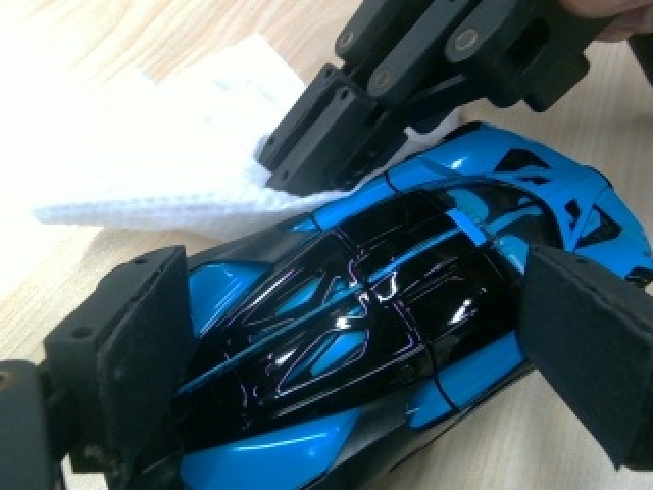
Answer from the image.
How far is the car near (360, 307) from where the picture was taken?
Options: 2cm | 10cm | 3cm | 6cm
Answer:
10cm
checking depth order, pixel (596, 66) or pixel (123, 376) nearer the camera?
Options: pixel (123, 376) | pixel (596, 66)
Answer:
pixel (123, 376)
Taking pixel (619, 250) as the reference, how far behind it is pixel (98, 41) in depth?
Options: 10cm | 5cm
Answer:
10cm
From this vantage point, how far off is pixel (478, 80)?
Options: 1cm | 5cm | 10cm | 3cm
Answer:
10cm
